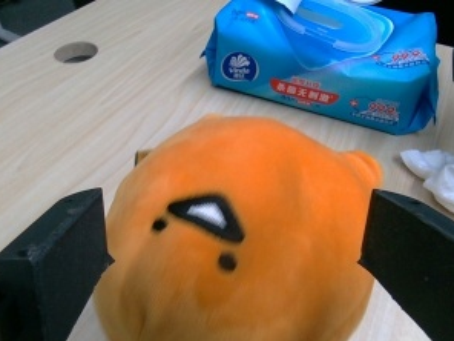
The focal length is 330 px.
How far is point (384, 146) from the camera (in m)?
0.29
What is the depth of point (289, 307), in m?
0.11
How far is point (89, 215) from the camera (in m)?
0.08
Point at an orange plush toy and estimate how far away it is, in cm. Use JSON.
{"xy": [235, 284], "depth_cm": 10.5}
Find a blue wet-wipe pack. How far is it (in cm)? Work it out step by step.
Pixel: (335, 57)
Edge pixels: (207, 43), (436, 77)
Span in the image = √((436 - 207)² + (77 - 43)²) = 232 px
Real span ≈ 19.4 cm
Depth = focal length · real span / span in the image = 330 · 19.4 / 232 = 27.6 cm
